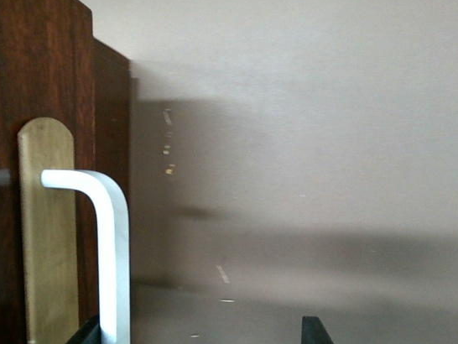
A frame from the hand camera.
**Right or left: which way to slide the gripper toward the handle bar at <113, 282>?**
left

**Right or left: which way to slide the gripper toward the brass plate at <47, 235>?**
left

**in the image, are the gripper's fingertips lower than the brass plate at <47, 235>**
yes

